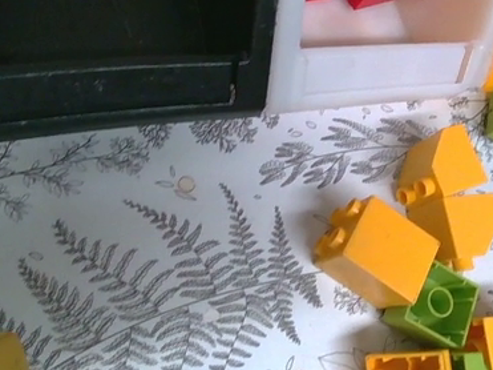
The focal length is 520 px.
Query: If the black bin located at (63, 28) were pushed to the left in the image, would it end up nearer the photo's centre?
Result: no
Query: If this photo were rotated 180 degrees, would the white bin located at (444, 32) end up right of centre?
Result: no
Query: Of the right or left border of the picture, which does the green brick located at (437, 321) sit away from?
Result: left
